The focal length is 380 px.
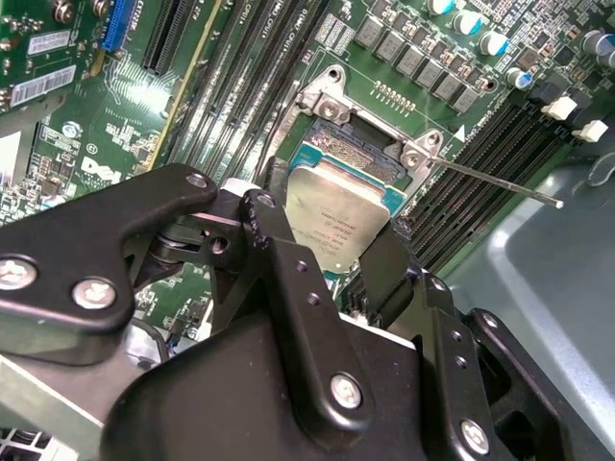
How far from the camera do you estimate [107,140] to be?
0.18 metres

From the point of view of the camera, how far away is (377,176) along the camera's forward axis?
0.19 m

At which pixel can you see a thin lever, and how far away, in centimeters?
[498, 181], 13.9 centimeters

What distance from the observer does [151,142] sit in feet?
0.59

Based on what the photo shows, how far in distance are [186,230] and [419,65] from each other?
0.12 meters

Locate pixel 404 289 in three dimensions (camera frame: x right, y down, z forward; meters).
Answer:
(0.032, 0.020, 0.123)

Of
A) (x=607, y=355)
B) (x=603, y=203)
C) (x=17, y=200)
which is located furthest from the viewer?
(x=17, y=200)

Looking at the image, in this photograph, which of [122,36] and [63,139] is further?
[63,139]

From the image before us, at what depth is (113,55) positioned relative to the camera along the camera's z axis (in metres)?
0.16

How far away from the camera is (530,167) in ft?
0.61

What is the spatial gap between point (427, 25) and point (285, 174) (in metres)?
0.09

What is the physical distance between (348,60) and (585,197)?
0.13 m

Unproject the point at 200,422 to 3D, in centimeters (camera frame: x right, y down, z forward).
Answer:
(-1.5, 2.8, 5.4)

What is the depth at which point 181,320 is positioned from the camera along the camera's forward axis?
0.802ft

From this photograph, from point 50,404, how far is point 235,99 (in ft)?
0.46

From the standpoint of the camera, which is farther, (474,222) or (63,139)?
(474,222)

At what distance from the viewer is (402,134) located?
0.582ft

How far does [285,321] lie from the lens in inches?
2.85
